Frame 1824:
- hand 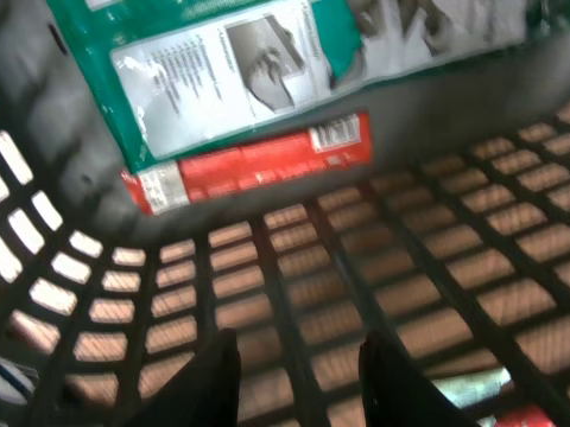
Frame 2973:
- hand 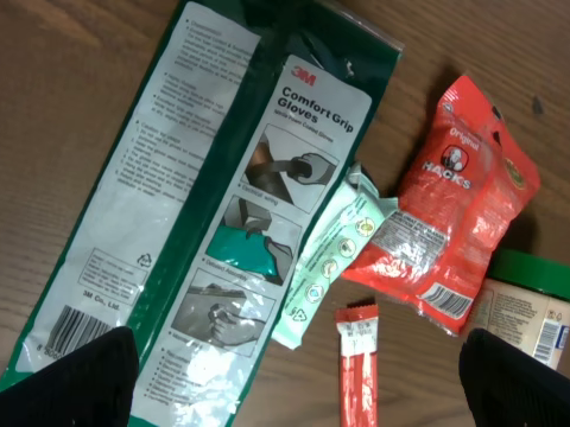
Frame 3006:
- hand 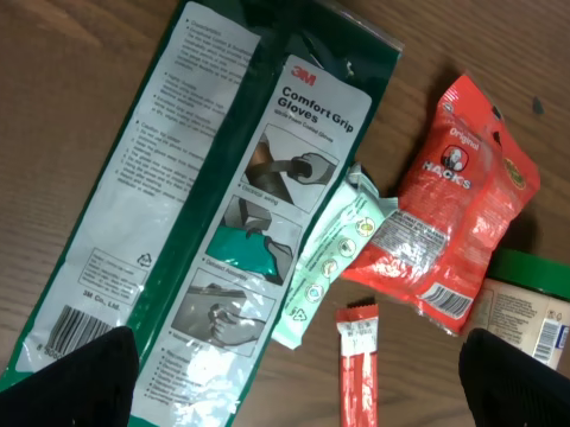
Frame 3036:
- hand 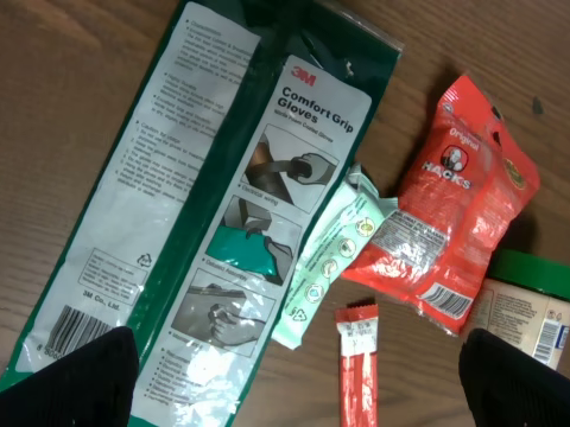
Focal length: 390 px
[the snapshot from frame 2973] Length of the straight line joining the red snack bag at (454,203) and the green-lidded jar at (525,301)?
roughly 9 centimetres
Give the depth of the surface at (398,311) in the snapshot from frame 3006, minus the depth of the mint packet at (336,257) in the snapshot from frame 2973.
5 centimetres
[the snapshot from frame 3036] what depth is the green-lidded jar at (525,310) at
roughly 26 centimetres
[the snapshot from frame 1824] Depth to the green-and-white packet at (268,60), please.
roughly 21 centimetres
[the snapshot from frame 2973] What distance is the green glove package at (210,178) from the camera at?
roughly 23 centimetres
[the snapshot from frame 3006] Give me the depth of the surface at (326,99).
roughly 24 centimetres
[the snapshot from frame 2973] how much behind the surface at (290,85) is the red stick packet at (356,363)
roughly 5 centimetres
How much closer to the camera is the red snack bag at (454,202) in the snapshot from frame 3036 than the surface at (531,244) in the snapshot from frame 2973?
7 centimetres
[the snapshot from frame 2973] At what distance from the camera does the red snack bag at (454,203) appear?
roughly 26 centimetres
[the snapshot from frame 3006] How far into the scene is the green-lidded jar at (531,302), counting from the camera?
roughly 26 centimetres
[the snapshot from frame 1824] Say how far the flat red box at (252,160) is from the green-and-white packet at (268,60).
roughly 6 centimetres
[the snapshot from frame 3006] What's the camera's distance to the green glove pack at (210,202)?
roughly 23 centimetres
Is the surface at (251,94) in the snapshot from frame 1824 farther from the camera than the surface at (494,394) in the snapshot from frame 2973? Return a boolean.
true
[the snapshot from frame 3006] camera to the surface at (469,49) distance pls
roughly 30 centimetres
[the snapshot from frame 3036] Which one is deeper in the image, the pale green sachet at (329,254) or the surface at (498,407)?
the pale green sachet at (329,254)
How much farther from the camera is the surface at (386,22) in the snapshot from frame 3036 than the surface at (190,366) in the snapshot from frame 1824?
20 centimetres
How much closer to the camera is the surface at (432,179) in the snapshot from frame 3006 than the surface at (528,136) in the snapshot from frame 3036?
6 centimetres
